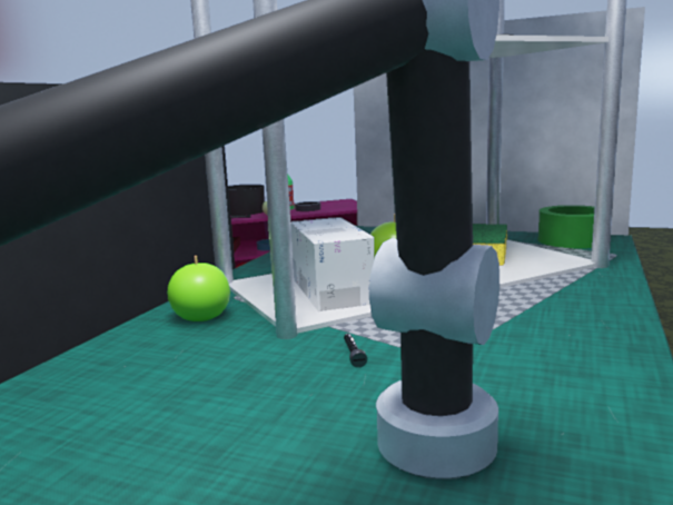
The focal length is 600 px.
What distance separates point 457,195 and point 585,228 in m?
0.628

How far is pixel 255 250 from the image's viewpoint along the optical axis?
2.183m

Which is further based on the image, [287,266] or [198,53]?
[287,266]

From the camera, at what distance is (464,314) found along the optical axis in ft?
1.074

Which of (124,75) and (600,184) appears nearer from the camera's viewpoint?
(124,75)

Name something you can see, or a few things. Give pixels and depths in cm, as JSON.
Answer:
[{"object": "bolt", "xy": [356, 355], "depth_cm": 50.9}, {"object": "box", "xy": [332, 263], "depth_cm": 63.4}]

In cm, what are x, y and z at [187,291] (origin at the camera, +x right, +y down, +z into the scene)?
(-15.4, 4.1, 61.3)

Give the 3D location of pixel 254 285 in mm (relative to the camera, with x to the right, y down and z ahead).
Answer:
(-104, 41, 751)

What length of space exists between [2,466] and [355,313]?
1.152ft

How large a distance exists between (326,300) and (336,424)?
0.755ft

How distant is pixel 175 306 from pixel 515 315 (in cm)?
35.5

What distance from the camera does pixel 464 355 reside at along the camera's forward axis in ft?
1.166

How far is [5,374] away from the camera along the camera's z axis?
2.497 feet

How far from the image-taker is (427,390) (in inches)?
14.06

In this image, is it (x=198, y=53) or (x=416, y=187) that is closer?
(x=198, y=53)

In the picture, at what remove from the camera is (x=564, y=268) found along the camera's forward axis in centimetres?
76.6

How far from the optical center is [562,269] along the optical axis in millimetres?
762

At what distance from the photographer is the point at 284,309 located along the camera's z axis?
57.6 cm
